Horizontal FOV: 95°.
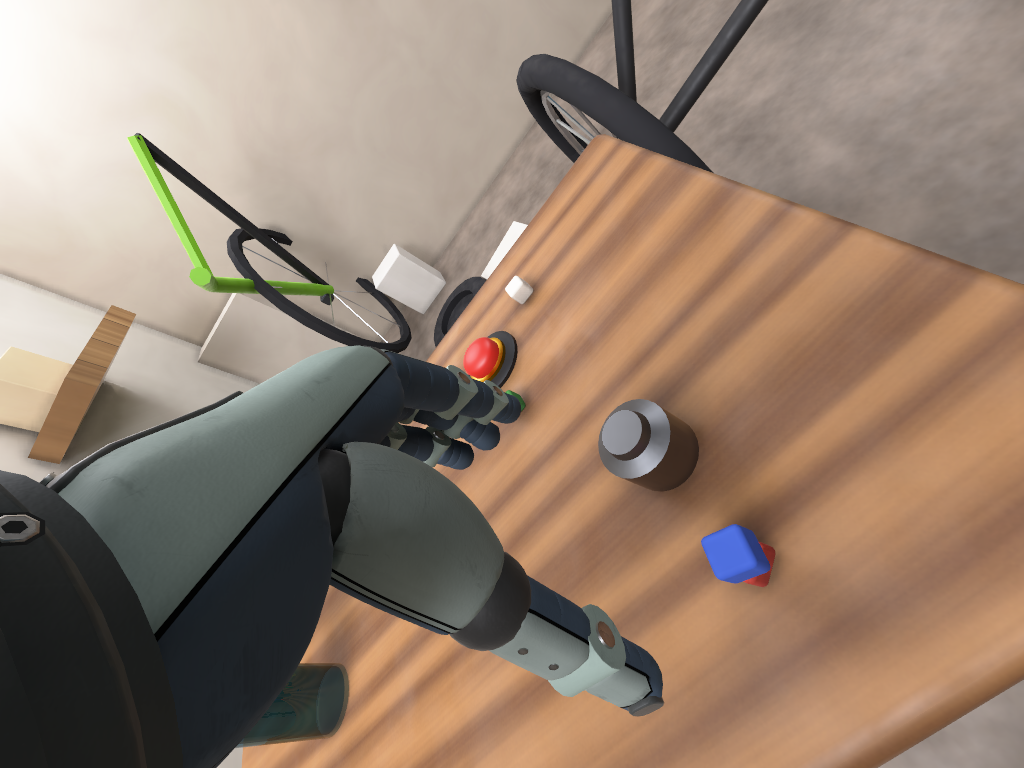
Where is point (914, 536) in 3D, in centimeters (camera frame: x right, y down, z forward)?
(16.8, 6.4, 19.5)

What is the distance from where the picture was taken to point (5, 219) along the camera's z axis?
6.311ft

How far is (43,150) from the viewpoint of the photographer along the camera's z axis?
1.84 m

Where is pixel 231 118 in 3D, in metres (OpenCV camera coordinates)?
(-1.194, -1.131, 1.990)

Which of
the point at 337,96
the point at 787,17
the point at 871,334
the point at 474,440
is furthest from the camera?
the point at 337,96

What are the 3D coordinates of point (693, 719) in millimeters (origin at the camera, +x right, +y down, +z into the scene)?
(89, 164, 228)

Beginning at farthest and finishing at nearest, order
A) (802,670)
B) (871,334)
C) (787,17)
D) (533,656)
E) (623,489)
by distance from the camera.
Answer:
(787,17)
(623,489)
(871,334)
(802,670)
(533,656)

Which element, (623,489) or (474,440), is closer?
(474,440)

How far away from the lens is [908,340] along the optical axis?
0.22 meters

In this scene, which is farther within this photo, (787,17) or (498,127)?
(498,127)

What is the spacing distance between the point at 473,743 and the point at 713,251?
1.219 feet

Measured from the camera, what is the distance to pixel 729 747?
0.702 ft

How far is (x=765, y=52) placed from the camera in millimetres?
1454

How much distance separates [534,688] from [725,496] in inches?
6.78

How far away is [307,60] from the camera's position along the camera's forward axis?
1.97 metres

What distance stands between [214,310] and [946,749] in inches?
115.17

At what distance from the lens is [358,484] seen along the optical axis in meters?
0.08

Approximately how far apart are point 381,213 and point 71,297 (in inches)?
57.76

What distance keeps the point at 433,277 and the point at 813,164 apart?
5.609 ft

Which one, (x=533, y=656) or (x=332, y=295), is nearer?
(x=533, y=656)

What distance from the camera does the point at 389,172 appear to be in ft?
7.63

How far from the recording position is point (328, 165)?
2.22m

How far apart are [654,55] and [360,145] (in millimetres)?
1346
